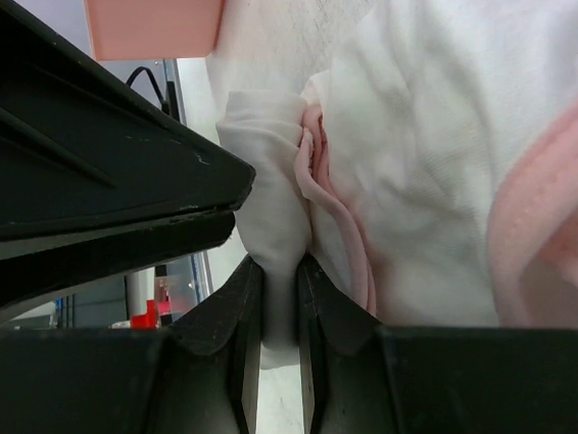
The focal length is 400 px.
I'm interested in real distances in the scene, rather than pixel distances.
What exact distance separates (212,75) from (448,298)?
271 millimetres

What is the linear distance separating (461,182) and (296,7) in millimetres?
107

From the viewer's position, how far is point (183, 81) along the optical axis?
0.475 metres

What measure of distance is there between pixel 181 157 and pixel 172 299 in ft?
2.340

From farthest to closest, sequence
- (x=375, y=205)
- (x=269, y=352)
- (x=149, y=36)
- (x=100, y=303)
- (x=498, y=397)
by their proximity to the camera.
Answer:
(x=100, y=303), (x=149, y=36), (x=269, y=352), (x=375, y=205), (x=498, y=397)

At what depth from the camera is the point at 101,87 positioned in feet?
0.325

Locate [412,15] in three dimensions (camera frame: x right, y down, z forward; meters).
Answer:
(0.027, -0.044, 0.086)

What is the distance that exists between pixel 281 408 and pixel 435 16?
0.645 feet

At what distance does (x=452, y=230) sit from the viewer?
0.267 feet

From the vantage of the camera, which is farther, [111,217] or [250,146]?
[250,146]

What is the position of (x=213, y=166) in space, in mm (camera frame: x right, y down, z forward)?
(-20, -13, 105)

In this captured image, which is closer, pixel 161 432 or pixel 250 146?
pixel 161 432

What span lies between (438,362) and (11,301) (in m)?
0.121

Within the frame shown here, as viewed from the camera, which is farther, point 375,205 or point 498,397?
point 375,205

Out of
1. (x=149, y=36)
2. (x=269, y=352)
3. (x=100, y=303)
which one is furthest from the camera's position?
(x=100, y=303)

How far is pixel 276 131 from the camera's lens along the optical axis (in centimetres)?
13.1

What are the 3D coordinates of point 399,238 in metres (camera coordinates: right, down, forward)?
(0.027, 0.005, 0.100)

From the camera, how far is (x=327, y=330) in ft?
0.252

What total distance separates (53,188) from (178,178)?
0.091 ft

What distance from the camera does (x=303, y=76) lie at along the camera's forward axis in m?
0.148

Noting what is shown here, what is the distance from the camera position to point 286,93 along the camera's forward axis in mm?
134

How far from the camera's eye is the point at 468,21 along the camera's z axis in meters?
0.071

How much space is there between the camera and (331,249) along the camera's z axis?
0.130 m
